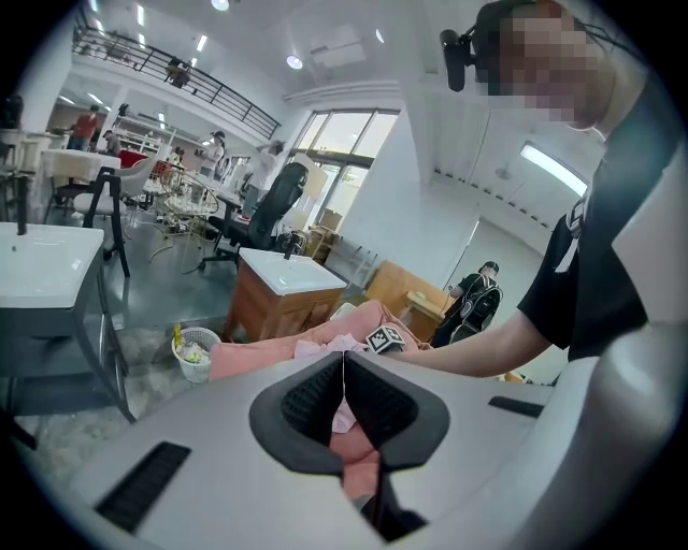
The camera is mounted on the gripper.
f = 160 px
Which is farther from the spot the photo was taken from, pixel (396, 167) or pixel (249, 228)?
pixel (396, 167)
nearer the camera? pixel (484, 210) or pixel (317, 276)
pixel (317, 276)
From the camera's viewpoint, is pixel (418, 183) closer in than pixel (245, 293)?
No.
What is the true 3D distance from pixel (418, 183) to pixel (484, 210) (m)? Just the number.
1.4
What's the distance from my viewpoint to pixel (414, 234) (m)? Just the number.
3.0
